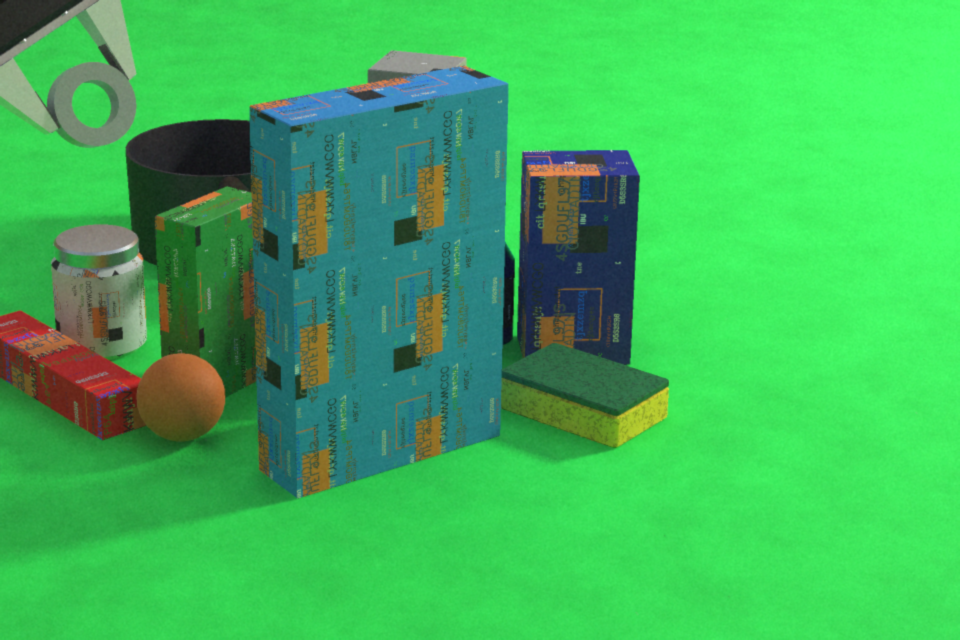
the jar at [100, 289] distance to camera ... 168 cm
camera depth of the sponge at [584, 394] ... 159 cm
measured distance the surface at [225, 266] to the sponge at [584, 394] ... 30 cm
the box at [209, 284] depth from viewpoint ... 160 cm
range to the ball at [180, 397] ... 154 cm
